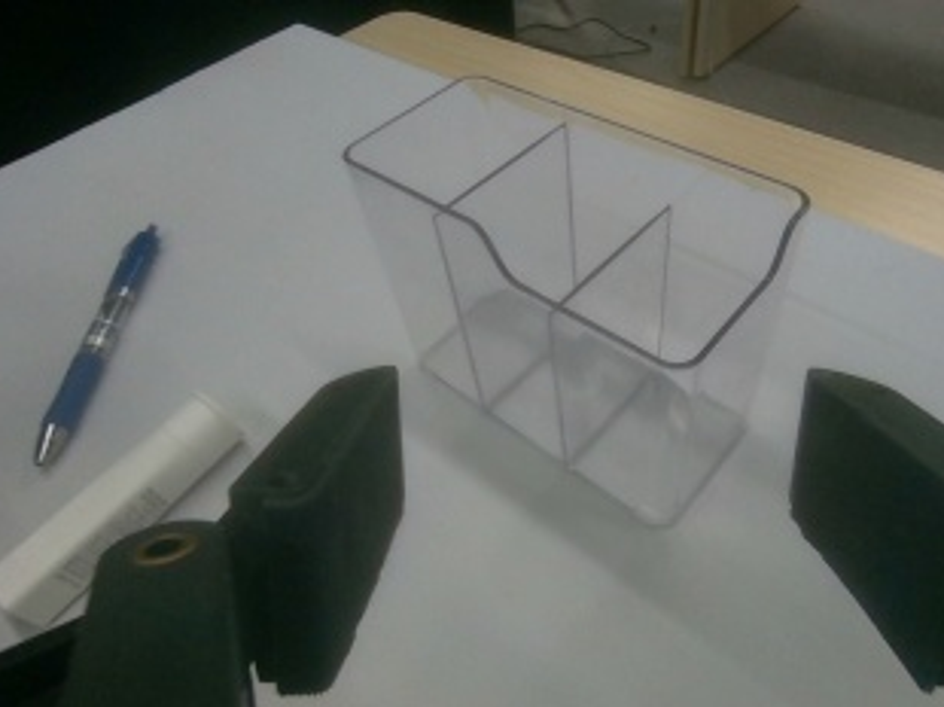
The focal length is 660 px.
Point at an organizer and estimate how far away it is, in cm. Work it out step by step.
Location: (580, 245)
Edges: (498, 420), (605, 118)
Size in the image = √((605 - 498)² + (420 - 118)²) = 320 px
Physical size ≈ 11.3 cm
Distance = focal length × physical size / size in the image = 660 × 11.3 / 320 = 23.3 cm
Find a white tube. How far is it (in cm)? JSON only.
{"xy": [38, 577], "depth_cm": 21.2}
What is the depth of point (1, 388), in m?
0.293
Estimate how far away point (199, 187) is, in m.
0.383
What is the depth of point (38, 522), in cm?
24.7
